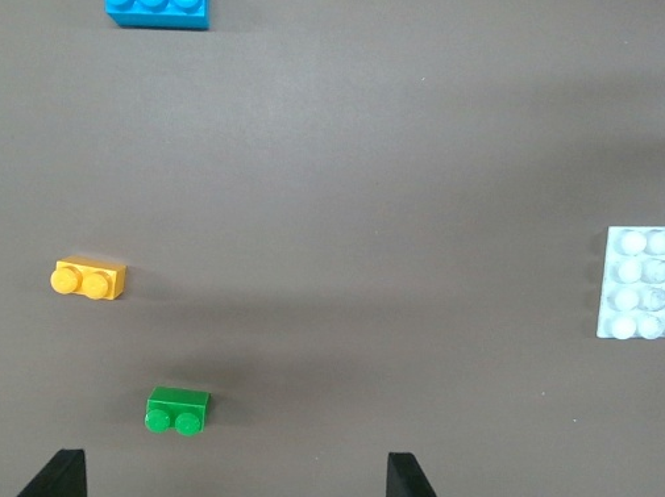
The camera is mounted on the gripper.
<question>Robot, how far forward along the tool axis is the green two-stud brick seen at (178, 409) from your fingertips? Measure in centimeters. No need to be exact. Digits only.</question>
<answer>37</answer>
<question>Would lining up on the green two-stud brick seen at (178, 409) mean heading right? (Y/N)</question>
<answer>N</answer>
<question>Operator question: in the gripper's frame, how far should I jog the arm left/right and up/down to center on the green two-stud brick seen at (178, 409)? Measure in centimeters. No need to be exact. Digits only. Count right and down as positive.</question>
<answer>-9, 12</answer>
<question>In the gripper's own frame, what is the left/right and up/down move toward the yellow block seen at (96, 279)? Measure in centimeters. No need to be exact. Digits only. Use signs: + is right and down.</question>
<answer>-17, -2</answer>
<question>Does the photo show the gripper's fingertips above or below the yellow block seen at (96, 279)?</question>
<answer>below</answer>
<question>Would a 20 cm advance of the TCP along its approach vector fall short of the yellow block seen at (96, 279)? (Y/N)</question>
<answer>Y</answer>
